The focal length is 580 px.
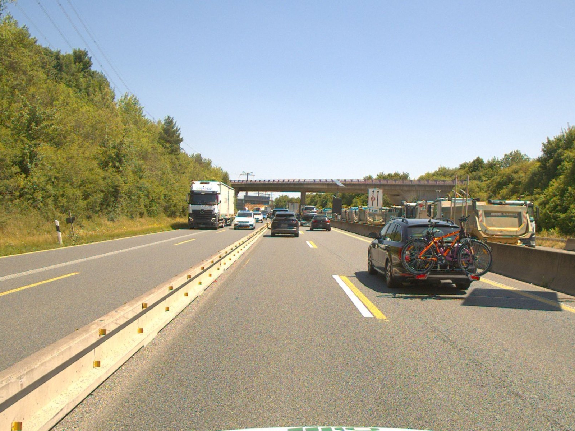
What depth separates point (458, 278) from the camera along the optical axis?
34.3 feet

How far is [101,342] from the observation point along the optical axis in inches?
201

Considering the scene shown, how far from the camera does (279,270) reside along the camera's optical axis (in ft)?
51.1

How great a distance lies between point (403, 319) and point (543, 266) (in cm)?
693

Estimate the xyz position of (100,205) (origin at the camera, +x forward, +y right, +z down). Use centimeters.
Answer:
(4127, -1318, -65)

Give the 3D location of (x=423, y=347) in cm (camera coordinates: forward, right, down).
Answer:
(673, 158, 146)

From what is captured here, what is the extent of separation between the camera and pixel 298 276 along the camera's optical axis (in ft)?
46.6

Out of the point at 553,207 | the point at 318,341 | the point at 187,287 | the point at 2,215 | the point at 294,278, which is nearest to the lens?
the point at 318,341

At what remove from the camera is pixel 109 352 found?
17.9 ft

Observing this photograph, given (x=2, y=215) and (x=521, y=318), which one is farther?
(x=2, y=215)

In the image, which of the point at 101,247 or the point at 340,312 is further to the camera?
the point at 101,247

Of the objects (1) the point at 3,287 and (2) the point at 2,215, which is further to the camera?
(2) the point at 2,215

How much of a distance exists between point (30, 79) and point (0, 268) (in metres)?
35.5

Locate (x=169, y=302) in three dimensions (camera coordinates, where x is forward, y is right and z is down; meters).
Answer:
(8.33, -1.68, 1.19)

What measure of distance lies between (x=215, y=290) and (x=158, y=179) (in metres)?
54.0

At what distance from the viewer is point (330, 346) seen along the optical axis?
6785mm

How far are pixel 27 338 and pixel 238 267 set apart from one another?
931 cm

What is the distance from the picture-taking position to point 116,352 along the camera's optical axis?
565 cm

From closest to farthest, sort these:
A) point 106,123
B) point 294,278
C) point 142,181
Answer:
point 294,278
point 142,181
point 106,123

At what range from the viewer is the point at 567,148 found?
75.9 m

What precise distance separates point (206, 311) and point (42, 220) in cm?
2389

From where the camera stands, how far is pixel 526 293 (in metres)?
11.6

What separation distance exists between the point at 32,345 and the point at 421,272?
22.1 feet
